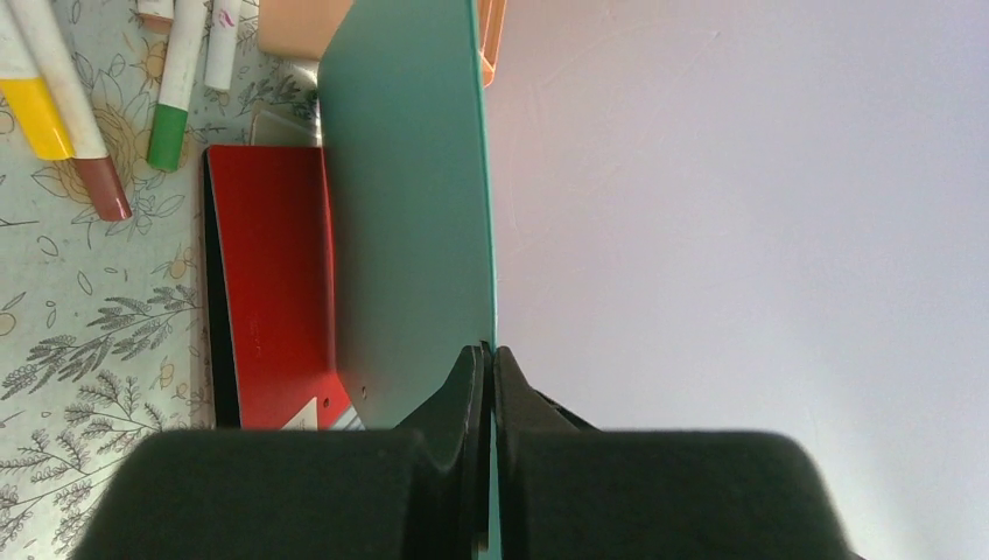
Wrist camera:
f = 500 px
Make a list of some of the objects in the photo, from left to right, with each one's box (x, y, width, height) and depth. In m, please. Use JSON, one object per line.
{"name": "white marker", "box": [147, 0, 61, 172], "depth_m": 0.240}
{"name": "red book", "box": [203, 146, 147, 283], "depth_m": 0.324}
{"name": "white marker", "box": [205, 0, 38, 91], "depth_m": 0.266}

